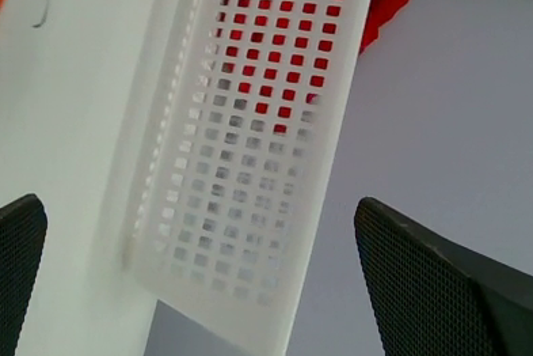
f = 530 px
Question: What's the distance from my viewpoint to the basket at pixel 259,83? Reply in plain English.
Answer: Close to 12.0 inches.

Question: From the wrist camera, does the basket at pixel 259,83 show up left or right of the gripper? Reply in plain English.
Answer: Right, judging by the image.

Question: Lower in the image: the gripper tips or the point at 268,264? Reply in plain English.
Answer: The point at 268,264 is lower in the image.

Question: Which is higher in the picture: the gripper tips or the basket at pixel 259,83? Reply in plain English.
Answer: In the picture, the basket at pixel 259,83 appears higher than the gripper tips.

